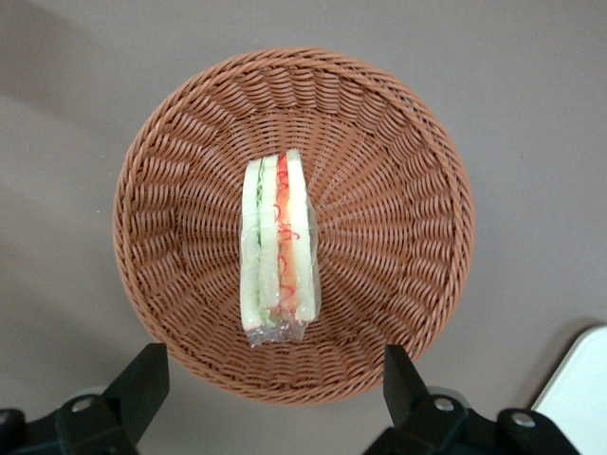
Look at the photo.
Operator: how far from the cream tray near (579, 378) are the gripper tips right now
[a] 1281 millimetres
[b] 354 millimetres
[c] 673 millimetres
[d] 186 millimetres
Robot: [b]
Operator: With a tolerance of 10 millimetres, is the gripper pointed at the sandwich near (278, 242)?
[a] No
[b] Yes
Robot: [a]
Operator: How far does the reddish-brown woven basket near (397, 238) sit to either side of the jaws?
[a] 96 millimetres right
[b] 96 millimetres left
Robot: [a]
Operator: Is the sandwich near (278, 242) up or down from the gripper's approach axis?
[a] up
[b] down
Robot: [a]
